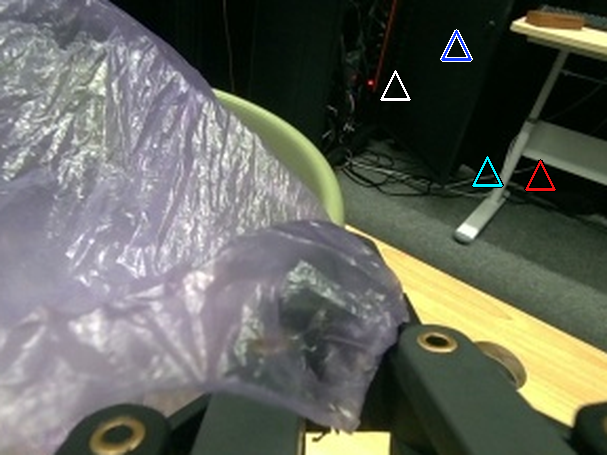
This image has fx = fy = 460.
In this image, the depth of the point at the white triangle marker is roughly 6.6 ft.
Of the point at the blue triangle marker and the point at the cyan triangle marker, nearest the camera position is the point at the blue triangle marker.
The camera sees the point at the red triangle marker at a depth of 6.5 ft.
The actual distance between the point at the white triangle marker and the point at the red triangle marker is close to 2.4 ft.
